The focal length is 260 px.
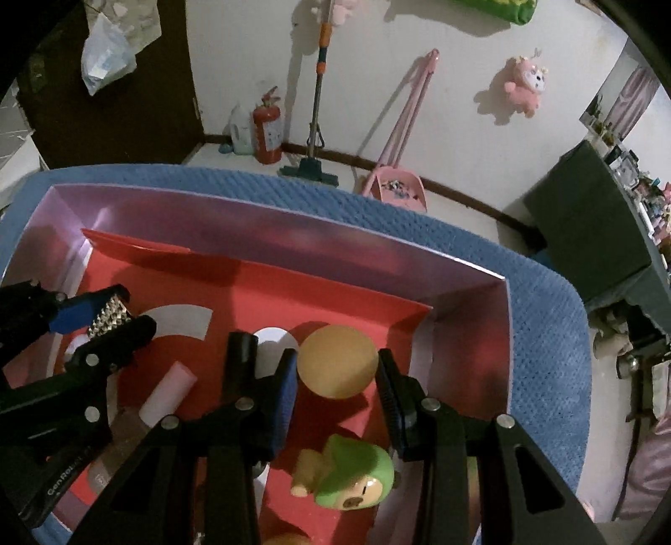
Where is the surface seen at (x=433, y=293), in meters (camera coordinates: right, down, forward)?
(0.048, 0.001, 0.122)

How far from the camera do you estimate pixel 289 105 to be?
940 mm

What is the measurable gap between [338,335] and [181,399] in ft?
0.308

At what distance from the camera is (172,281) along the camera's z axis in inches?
5.67

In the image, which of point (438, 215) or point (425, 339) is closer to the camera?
point (425, 339)

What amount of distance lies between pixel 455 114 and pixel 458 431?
3.815 ft

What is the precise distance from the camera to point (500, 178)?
3.282 feet

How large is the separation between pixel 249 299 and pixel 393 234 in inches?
4.37

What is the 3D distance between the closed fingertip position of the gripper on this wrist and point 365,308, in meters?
0.032

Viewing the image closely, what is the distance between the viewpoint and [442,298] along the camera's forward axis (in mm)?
123

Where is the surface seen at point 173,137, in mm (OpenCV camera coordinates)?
(-809, -763, 921)

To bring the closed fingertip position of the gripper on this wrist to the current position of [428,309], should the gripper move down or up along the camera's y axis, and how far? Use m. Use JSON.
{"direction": "up", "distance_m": 0.027}

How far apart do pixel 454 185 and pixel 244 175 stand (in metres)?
1.258

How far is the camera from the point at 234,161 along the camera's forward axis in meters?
1.153

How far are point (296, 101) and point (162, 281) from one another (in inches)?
45.21

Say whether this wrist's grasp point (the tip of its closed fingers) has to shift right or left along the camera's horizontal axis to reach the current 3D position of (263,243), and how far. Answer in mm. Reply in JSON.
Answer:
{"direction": "left", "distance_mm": 35}

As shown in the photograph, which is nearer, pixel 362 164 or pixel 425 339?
pixel 425 339

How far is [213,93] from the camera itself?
885 millimetres

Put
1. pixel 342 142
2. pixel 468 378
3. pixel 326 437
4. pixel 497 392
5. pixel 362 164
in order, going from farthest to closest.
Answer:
pixel 362 164
pixel 342 142
pixel 326 437
pixel 468 378
pixel 497 392

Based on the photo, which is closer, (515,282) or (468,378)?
(468,378)

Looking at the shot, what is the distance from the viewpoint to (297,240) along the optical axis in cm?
11.0

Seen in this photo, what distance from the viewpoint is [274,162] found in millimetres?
1160

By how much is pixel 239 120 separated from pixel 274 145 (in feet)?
0.746

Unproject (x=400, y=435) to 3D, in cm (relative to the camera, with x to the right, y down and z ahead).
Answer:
(2.0, 4.5, 7.0)

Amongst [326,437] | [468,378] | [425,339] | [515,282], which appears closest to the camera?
[468,378]

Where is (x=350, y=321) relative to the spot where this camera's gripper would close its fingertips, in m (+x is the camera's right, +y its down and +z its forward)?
(0.007, -0.019, 0.016)

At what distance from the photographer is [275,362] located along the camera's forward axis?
136 mm
